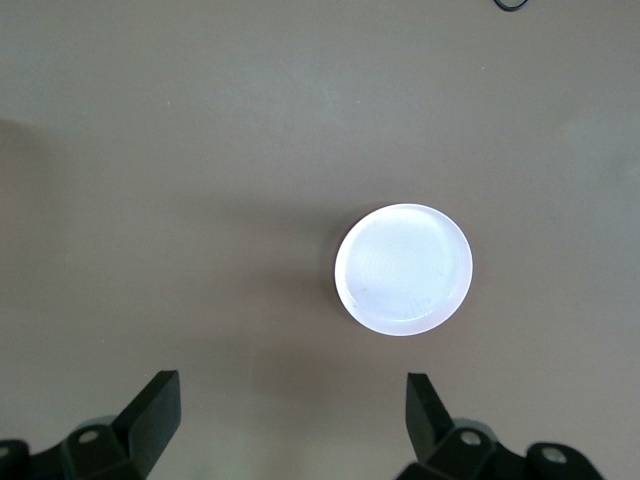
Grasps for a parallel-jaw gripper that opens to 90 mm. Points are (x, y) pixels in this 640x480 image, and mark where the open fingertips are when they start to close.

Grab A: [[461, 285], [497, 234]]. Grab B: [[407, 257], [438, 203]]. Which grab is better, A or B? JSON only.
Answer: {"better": "B", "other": "finger_hits_object"}

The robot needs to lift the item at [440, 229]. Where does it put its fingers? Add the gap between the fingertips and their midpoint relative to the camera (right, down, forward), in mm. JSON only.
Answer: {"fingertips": [[400, 256], [406, 197]], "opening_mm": 82, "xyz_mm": [111, -19, 529]}

